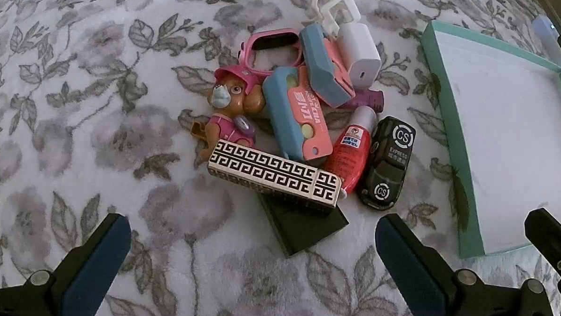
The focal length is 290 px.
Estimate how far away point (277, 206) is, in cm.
16.9
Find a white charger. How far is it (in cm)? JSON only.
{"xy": [359, 54], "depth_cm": 20.4}
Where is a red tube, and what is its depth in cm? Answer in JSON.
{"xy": [350, 150], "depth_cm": 19.2}
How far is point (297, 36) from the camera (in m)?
0.246
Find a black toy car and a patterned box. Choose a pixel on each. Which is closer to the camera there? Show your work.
Black toy car: pixel (386, 170), depth ≈ 18.4 cm
Patterned box: pixel (275, 177), depth ≈ 16.3 cm
Depths: 16.3 < 18.4
Closer to the camera: patterned box
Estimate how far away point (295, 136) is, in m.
0.188
